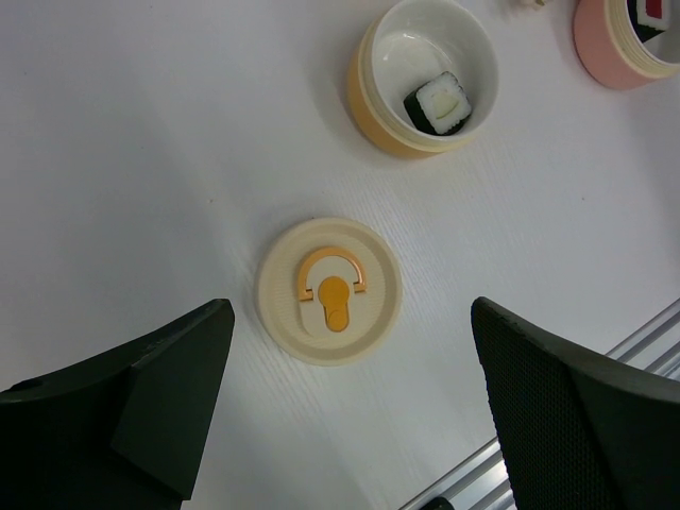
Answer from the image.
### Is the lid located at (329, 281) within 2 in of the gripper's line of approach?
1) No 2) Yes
1

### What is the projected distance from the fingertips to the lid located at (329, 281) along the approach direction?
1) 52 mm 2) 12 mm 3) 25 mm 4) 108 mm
4

